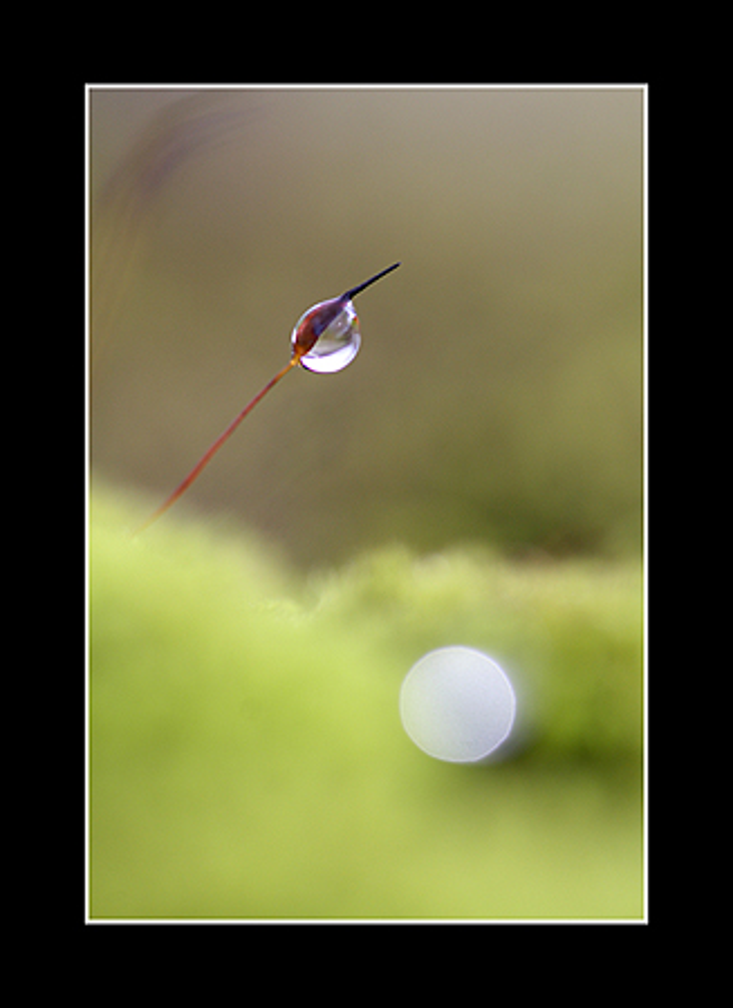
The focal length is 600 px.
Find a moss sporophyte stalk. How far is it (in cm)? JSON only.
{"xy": [310, 352], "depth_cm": 2.3}
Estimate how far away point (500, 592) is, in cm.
2.5
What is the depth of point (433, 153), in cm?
2.6
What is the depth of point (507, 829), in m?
0.024
